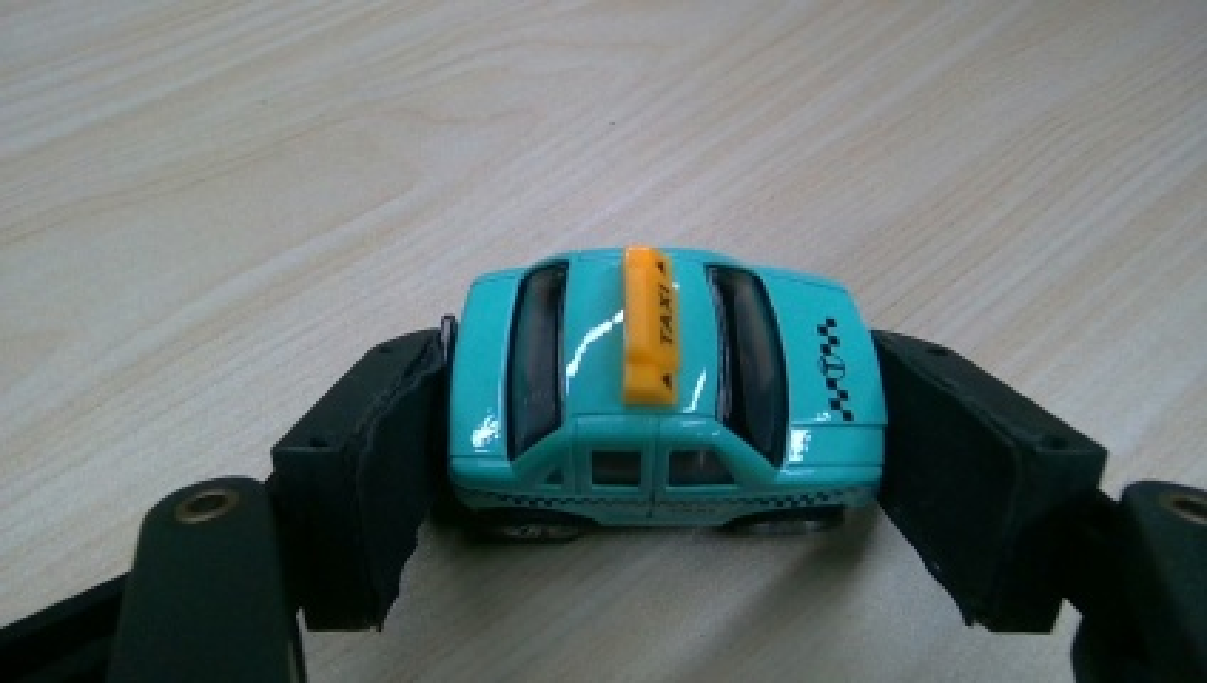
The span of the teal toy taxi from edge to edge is thirty-five millimetres.
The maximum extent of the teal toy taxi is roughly fifty-five millimetres.
